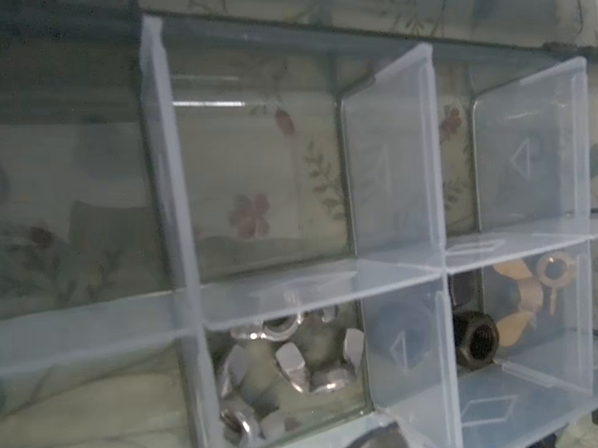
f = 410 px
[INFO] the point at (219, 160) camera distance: 0.154 m
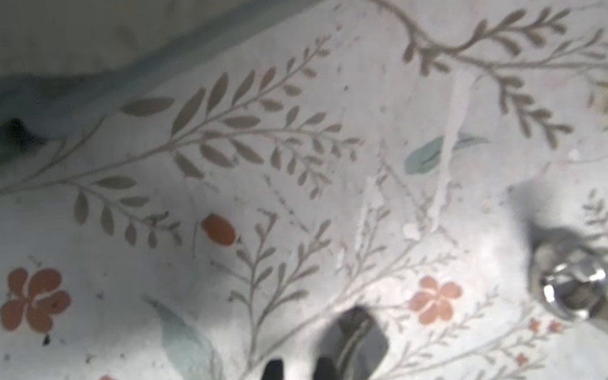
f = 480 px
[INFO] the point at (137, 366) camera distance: 0.133 m
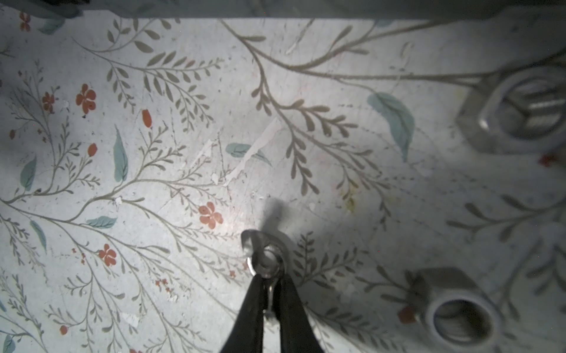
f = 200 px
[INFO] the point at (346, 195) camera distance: 0.087 m
